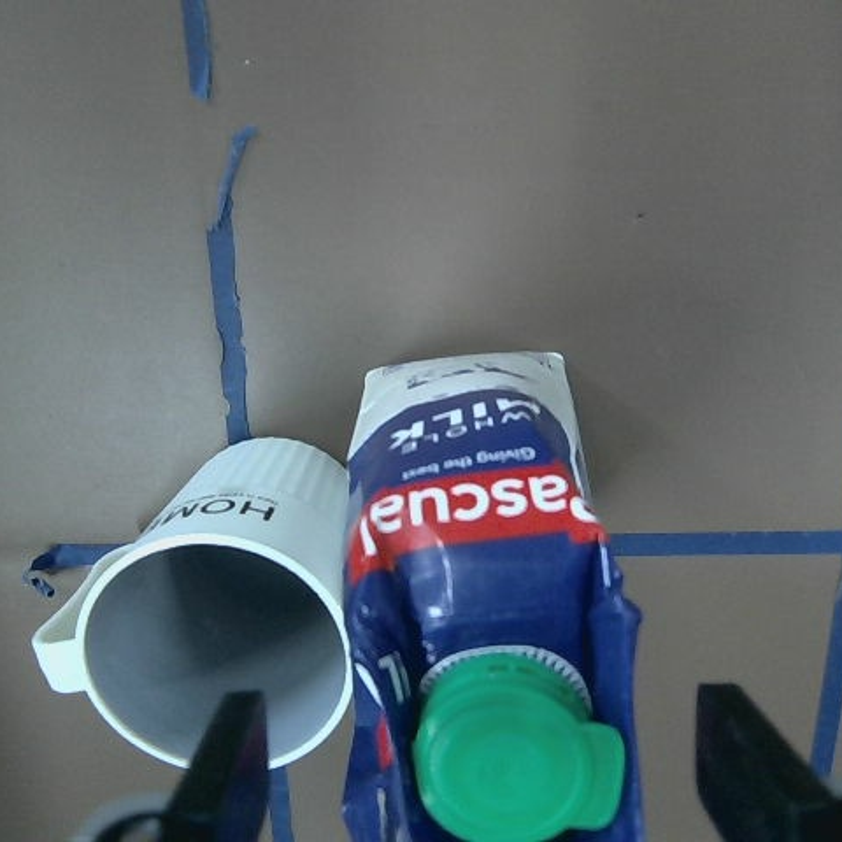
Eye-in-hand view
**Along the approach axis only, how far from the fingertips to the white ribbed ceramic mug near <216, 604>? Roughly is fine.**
Around 15 cm

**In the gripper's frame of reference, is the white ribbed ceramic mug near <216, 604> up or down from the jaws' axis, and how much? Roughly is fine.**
Down 3 cm

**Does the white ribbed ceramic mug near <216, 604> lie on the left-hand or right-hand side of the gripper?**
Left

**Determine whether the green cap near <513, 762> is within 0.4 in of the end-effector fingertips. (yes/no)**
No

